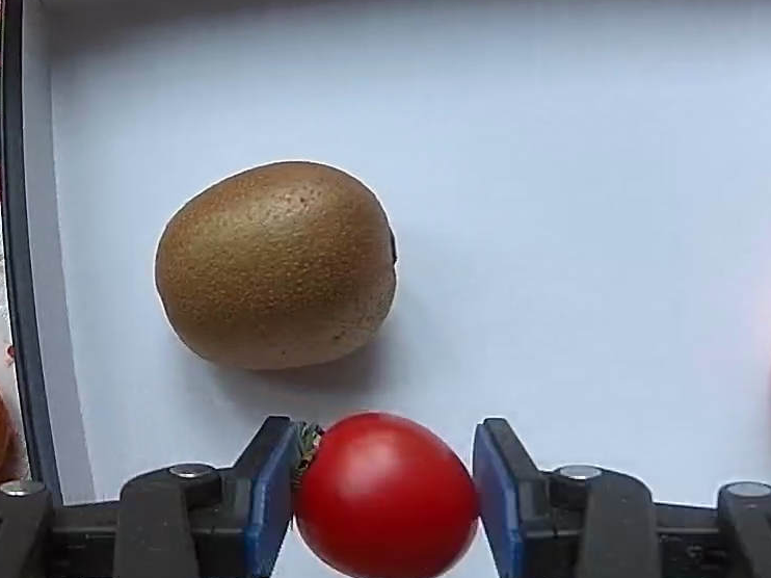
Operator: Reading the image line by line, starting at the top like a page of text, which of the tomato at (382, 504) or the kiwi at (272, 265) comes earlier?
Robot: The kiwi.
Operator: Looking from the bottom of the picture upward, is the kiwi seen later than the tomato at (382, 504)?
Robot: Yes.
